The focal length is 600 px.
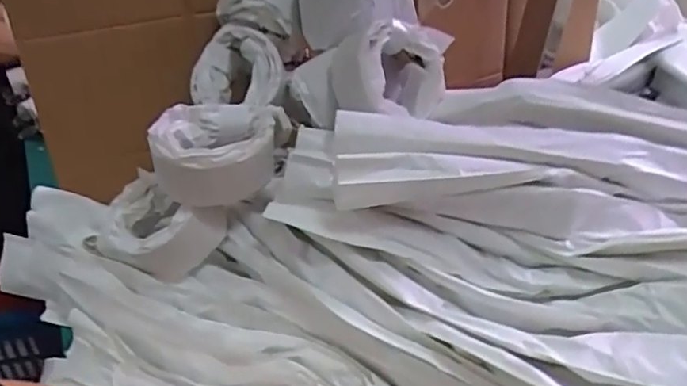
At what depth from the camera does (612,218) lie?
0.475 m

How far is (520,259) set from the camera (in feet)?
1.580

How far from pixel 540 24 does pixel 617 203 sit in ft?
1.112

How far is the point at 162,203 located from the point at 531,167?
324 millimetres

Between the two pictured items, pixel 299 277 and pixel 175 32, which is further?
pixel 175 32

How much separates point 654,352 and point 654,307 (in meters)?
0.035

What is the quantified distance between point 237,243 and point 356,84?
0.564ft

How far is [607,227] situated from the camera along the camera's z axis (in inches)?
18.67

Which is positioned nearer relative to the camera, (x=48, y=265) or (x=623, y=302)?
(x=623, y=302)

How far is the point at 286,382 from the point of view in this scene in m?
0.446

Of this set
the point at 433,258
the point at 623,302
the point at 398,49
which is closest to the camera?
the point at 623,302

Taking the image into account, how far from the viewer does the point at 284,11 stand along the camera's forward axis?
22.82 inches

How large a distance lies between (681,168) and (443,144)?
202 mm

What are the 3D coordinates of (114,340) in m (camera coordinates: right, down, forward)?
(-0.184, 0.118, 0.471)

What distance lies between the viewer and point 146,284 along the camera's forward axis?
1.703ft

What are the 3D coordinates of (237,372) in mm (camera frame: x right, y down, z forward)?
(-82, 139, 457)

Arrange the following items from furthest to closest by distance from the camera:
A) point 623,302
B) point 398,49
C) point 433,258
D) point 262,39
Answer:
point 262,39, point 398,49, point 433,258, point 623,302

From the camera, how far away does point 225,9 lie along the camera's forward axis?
58.6 centimetres

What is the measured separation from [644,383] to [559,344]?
0.174ft

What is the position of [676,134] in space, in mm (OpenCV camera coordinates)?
(283, -50, 516)

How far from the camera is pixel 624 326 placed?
1.323ft

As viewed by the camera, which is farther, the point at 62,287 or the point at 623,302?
the point at 62,287

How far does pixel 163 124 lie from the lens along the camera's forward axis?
0.497m
